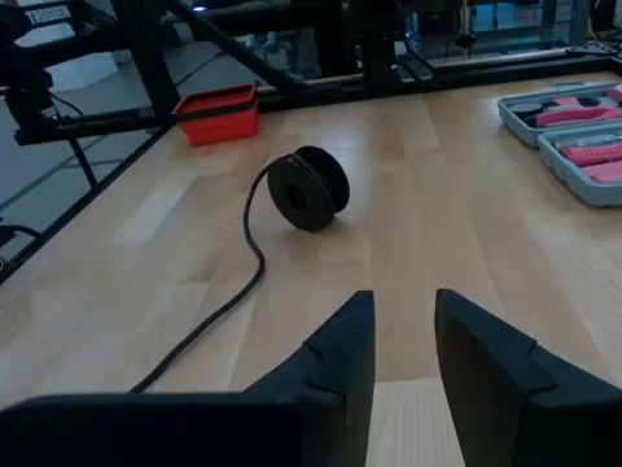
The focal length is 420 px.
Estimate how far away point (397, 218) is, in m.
0.383
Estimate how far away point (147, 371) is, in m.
0.268
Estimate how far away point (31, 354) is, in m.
0.294
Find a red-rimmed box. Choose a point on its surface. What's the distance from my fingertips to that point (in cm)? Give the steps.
Where the fingertips would meet: at (407, 307), depth ≈ 10.9 cm
Red-rimmed box: at (214, 114), depth ≈ 59.1 cm
Ahead = object depth - fingertip depth = 59.1 - 10.9 = 48.2 cm
Right of the fingertips ≈ -22.5 cm
Down from the fingertips ≈ -19.0 cm
Straight-line distance = √(ahead² + right² + down²) = √(48.2² + (-22.5)² + (-19.0)²) = 56.5 cm
